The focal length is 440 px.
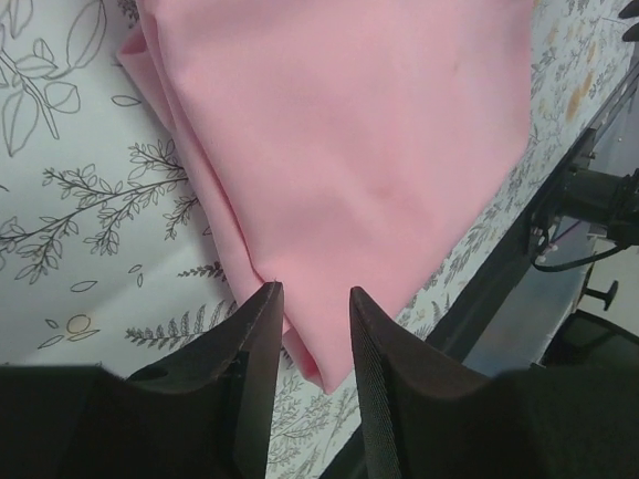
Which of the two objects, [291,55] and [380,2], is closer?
[291,55]

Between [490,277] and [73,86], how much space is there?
436 millimetres

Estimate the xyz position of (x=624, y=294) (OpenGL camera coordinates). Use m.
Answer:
(1.844, -0.335, -2.606)

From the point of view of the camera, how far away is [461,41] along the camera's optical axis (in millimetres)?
225

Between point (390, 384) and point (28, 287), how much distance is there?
12.0 centimetres

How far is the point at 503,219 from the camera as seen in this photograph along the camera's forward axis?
435mm

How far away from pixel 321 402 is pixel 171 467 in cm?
25.5

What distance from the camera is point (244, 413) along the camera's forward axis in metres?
0.072

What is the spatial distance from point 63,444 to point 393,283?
0.211 m

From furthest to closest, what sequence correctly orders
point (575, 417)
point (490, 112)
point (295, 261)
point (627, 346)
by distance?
point (627, 346) → point (490, 112) → point (295, 261) → point (575, 417)

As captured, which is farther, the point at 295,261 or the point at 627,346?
the point at 627,346

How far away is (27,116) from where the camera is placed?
11.7cm

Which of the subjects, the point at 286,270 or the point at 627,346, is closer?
the point at 286,270

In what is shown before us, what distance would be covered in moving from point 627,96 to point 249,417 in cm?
80.2

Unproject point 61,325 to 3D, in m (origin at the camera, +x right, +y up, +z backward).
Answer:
(-0.086, -0.029, -0.143)

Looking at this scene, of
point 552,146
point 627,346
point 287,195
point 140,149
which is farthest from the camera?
point 627,346

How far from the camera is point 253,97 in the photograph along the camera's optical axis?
0.143 meters

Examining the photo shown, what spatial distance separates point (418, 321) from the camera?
36.3cm

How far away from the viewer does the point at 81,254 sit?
0.459ft

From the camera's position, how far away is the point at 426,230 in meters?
0.238

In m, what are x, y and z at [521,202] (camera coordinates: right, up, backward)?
(0.215, 0.039, -0.462)

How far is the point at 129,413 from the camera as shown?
1.42 inches

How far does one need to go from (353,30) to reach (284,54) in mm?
37
